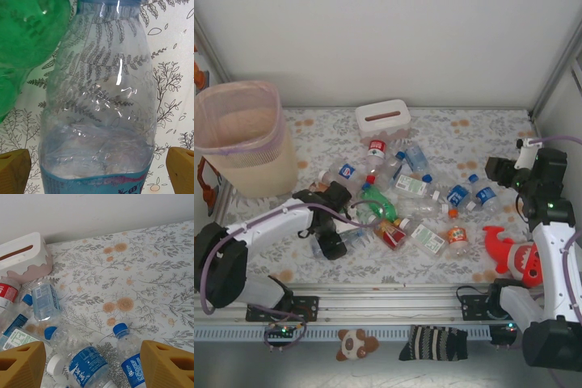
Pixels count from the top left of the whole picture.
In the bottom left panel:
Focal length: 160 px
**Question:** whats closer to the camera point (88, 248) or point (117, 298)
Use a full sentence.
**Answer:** Point (88, 248) and point (117, 298) differ in depth, and the closer of them is point (117, 298).

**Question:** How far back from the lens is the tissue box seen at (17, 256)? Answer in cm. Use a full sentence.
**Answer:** Seen from the camera, the tissue box seen at (17, 256) lies at a depth of 46.2 cm.

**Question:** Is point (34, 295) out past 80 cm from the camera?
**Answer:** no

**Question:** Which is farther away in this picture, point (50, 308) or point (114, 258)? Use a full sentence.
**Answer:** Between point (114, 258) and point (50, 308), the one that lies farther from the camera is point (114, 258).

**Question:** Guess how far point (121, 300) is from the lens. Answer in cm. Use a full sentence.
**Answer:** Measured from the camera, point (121, 300) is 39.8 cm away.

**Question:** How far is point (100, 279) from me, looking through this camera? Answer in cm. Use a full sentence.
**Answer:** The range from the camera to point (100, 279) is 45.1 cm.

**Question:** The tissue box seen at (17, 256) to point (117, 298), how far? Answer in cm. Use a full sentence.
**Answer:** The distance separating the tissue box seen at (17, 256) and point (117, 298) is roughly 31.7 cm.

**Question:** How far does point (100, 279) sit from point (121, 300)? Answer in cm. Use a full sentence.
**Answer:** The real-world distance between point (121, 300) and point (100, 279) is approximately 9.3 cm.

